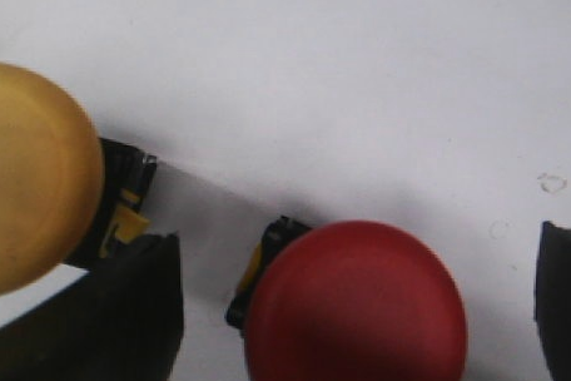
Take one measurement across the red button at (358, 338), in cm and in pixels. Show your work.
Physical span ≈ 3.9 cm
Edge pixels: (242, 333), (467, 344)
Apparent span = √((467 − 242)² + (344 − 333)²) = 225 px
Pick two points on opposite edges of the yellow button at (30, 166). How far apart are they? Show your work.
Physical span ≈ 3.4 cm
Edge pixels: (30, 72), (30, 282)
Apparent span = 282 − 72 = 210 px
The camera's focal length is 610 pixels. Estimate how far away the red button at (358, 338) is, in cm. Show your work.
Depth = focal length × physical span ÷ apparent span = 610 × 3.9 ÷ 225 = 10.6 cm
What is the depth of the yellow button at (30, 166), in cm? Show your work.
Depth = focal length × physical span ÷ apparent span = 610 × 3.4 ÷ 210 = 9.9 cm
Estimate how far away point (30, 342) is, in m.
0.072
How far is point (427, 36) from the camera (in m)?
0.196
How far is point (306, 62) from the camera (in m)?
0.187
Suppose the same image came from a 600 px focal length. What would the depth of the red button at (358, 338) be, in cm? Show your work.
Depth = focal length × physical span ÷ apparent span = 600 × 3.9 ÷ 225 = 10.4 cm
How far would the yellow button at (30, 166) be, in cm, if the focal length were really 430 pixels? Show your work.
Depth = focal length × physical span ÷ apparent span = 430 × 3.4 ÷ 210 = 7.0 cm
